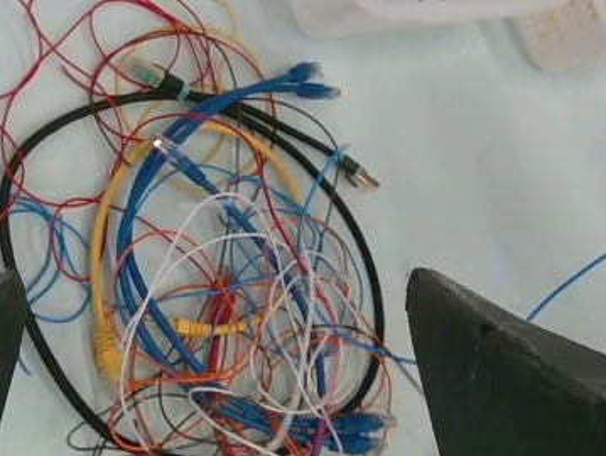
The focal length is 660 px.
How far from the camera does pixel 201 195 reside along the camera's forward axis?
17.91 inches

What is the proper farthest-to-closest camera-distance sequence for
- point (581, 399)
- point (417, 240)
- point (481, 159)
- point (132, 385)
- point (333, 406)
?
point (481, 159), point (417, 240), point (333, 406), point (132, 385), point (581, 399)

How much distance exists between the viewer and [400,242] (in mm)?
547

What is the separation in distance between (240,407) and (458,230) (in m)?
0.26

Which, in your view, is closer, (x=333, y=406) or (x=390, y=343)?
(x=333, y=406)

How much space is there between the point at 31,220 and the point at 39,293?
4.6 cm

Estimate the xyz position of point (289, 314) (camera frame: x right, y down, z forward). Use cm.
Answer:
(-1.0, 5.9, 45.4)

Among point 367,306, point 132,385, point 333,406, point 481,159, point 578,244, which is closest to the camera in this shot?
point 132,385

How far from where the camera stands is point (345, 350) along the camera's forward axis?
0.49 metres

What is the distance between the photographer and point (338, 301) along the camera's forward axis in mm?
496

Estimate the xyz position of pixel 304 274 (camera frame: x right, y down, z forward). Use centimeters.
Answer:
(0.0, 3.3, 48.0)

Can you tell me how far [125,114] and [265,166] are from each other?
0.11m

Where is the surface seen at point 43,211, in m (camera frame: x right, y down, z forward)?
(-0.160, -0.010, 0.391)

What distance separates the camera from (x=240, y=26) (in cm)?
51.3

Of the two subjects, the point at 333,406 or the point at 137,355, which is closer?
the point at 137,355

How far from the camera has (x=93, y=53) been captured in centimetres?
43.8

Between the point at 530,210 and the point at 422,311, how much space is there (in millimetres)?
532

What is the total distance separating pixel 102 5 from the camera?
1.481 ft

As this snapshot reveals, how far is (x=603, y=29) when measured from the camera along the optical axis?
60.4 centimetres

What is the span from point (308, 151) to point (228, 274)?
12.7 centimetres

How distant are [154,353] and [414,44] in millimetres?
382

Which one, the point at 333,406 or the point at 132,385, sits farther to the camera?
the point at 333,406

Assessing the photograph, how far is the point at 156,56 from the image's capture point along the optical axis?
1.523 ft
